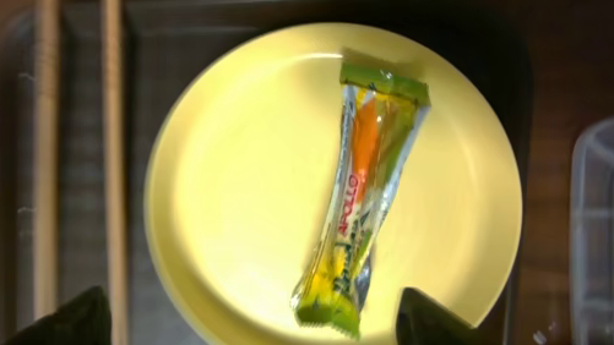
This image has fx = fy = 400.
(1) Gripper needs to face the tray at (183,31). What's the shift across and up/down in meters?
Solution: Left by 0.039 metres, up by 0.053 metres.
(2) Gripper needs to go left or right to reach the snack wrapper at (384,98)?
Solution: Right.
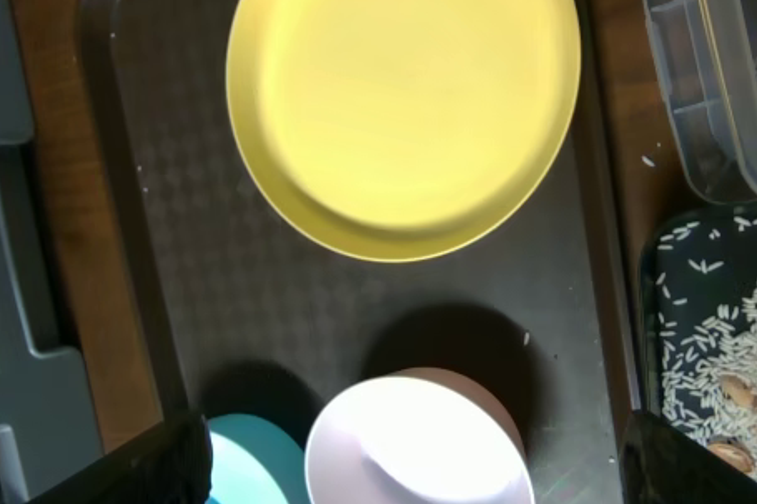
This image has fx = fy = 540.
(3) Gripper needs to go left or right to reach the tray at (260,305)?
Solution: Left.
